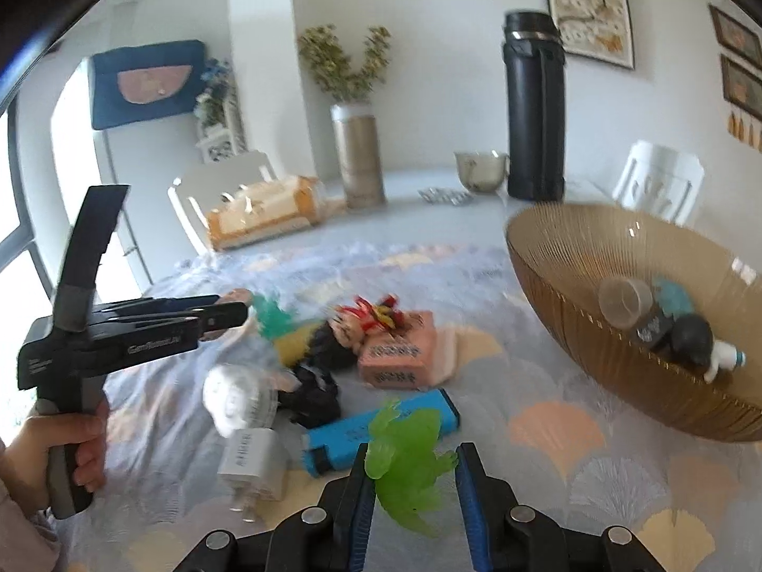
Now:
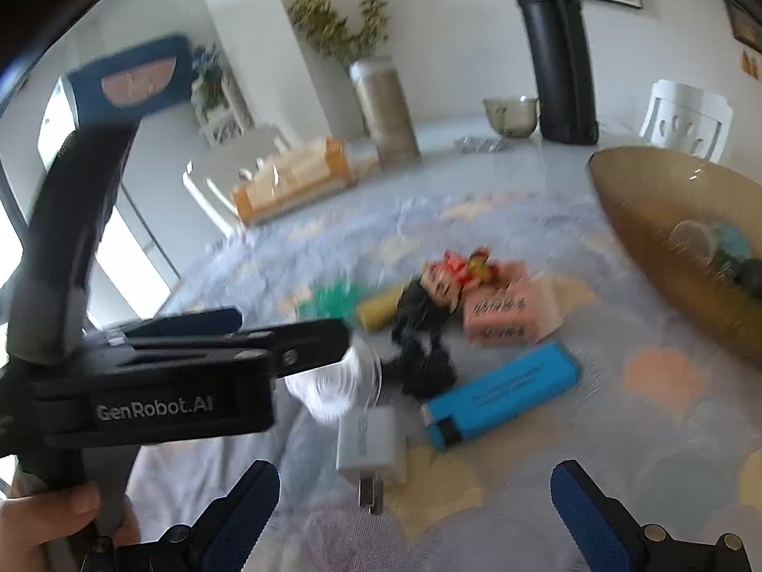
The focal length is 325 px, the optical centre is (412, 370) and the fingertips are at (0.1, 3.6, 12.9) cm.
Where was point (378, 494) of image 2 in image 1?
[250, 504]
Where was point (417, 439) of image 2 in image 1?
[297, 464]
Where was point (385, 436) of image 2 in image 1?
[260, 452]
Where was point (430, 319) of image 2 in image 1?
[338, 359]
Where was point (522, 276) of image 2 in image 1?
[425, 326]
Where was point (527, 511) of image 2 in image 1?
[380, 542]
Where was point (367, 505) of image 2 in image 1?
[240, 511]
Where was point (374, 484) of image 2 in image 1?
[247, 494]
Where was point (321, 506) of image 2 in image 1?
[210, 508]
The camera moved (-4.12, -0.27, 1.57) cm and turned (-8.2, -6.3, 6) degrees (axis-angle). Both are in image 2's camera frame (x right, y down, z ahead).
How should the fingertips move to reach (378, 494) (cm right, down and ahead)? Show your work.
In image 1: (250, 504)
Lens distortion: too large to triangulate
Depth ≈ 13.2 cm
Right of the camera ≈ -1.5 cm
Down from the camera ≈ 5.3 cm
From the fingertips = (right, down, depth) − fingertips = (-1.5, 5.3, 13.2) − (0.1, 3.6, 12.9) = (-1.6, 1.7, 0.3) cm
Between the fingers? maybe
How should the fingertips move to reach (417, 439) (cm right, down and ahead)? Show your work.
In image 1: (297, 464)
Lens distortion: too large to triangulate
Depth ≈ 15.8 cm
Right of the camera = (x − centre x) × depth / focal length = (417 − 412) × 15.8 / 325 = 0.2 cm
Down from the camera = (y − centre y) × depth / focal length = (439 − 370) × 15.8 / 325 = 3.4 cm
From the fingertips = (right, down, depth) − fingertips = (0.2, 3.4, 15.8) − (0.1, 3.6, 12.9) = (0.1, -0.2, 2.9) cm
Between the fingers? no
